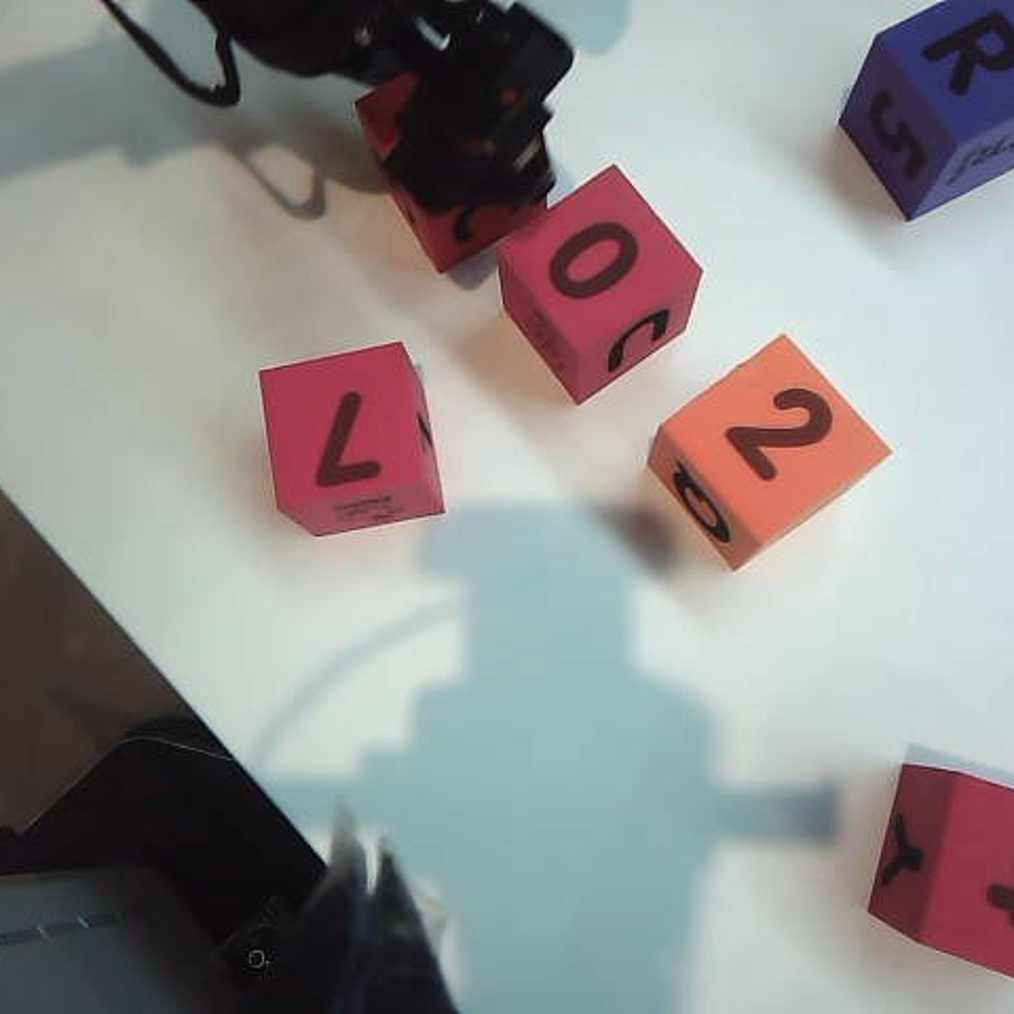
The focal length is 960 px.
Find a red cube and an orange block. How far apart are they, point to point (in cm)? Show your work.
Red cube: at (598, 275), depth ≈ 32.2 cm
Orange block: at (767, 444), depth ≈ 30.3 cm
Offset in the image plane ≈ 7.7 cm
Depth offset = 32.2 − 30.3 = 1.9 cm
Straight-line distance = √(offset in the image plane² + depth offset²) = √(7.7² + 1.9²) = 7.9 cm
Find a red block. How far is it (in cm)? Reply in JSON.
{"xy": [349, 432], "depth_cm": 31.9}
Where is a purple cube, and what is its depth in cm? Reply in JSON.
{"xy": [964, 85], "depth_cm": 32.2}
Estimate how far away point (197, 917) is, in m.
0.92
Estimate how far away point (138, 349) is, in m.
0.39
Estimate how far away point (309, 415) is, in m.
0.32
